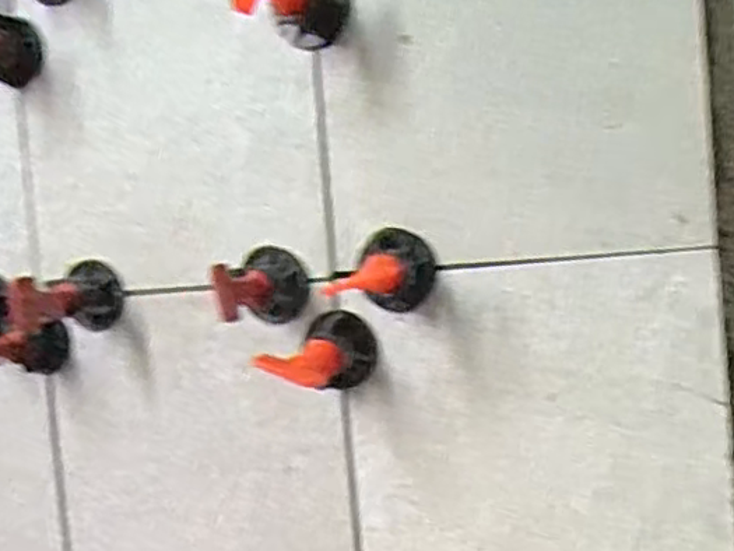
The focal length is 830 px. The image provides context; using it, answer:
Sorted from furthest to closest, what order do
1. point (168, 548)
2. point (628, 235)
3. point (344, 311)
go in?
point (168, 548) → point (344, 311) → point (628, 235)

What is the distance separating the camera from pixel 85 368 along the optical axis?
15.22 inches

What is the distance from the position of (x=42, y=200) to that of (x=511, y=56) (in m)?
0.226

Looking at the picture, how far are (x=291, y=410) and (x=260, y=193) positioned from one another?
0.094m

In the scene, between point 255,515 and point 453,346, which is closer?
point 453,346

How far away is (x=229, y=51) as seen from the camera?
0.353 m

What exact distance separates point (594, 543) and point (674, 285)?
10.4cm

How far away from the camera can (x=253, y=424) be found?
0.364 metres

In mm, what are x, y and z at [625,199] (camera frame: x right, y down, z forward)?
(97, -29, 308)

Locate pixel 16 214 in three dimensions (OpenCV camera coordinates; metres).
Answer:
(-0.166, -0.029, 0.394)

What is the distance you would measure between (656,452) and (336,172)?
0.167m

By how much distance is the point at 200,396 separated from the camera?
37.1cm

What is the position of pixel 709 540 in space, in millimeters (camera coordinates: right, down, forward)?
(128, 99, 306)

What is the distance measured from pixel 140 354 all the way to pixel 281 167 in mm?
109

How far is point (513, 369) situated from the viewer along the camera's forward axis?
1.062 ft

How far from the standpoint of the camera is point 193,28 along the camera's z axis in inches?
14.13

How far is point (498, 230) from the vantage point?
0.323 m

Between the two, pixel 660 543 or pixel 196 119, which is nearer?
pixel 660 543

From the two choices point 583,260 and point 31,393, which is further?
point 31,393

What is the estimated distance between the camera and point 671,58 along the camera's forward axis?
0.297 m

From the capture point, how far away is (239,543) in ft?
1.214

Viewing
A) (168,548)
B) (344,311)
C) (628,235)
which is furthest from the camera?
(168,548)

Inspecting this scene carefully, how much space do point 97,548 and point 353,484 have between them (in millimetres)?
136
